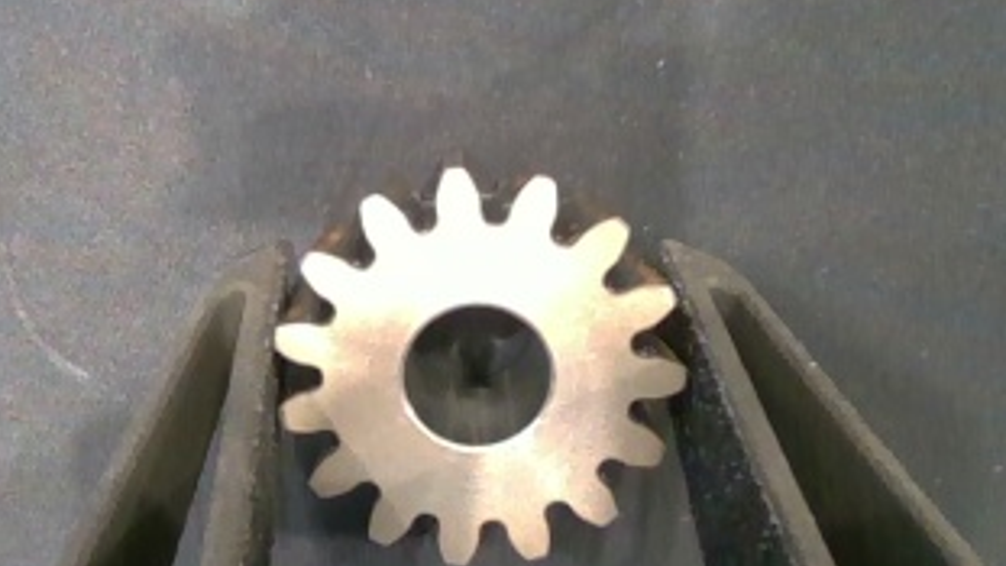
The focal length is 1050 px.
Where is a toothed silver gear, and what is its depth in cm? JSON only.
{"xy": [473, 263], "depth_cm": 10.3}
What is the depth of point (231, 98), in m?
0.126
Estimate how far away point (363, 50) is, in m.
0.123
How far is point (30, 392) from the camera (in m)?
0.138
